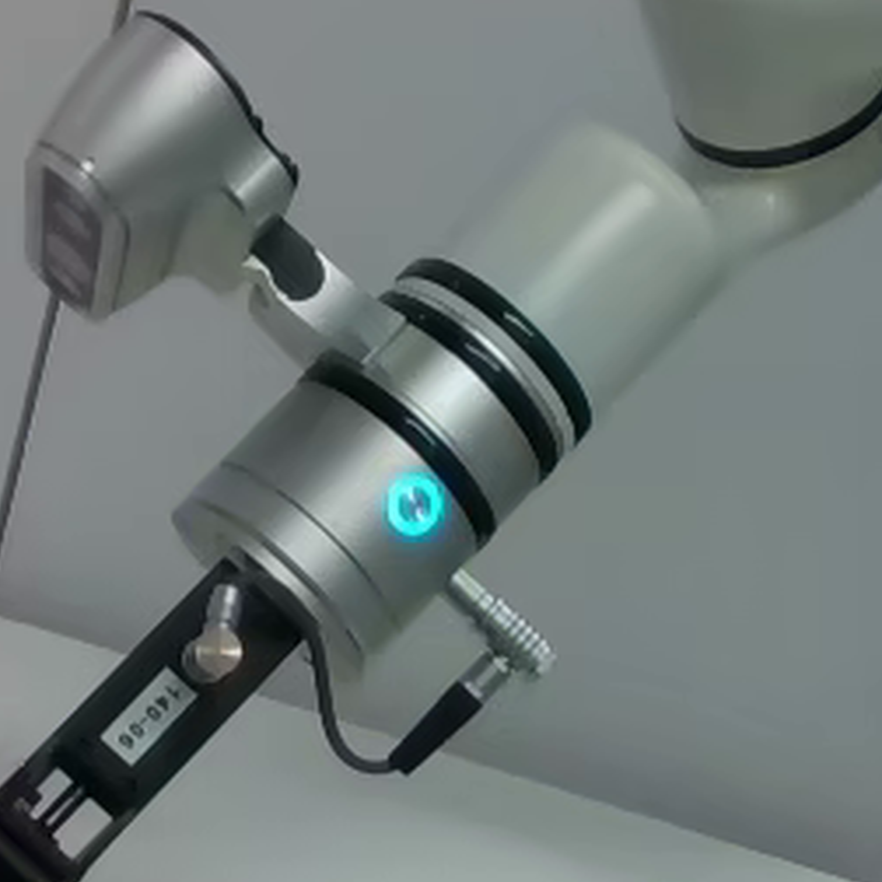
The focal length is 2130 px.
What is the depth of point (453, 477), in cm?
46.0
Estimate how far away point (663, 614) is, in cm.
83.3
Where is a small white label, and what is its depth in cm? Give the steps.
Position in the image: (166, 701)
Endpoints: (113, 750), (183, 681)
Size in the image = √((183 - 113)² + (750 - 681)²) = 98 px
Real size ≈ 2.0 cm
Distance = focal length × real size / size in the image = 2130 × 2.0 / 98 = 43.5 cm
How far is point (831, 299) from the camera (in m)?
0.80
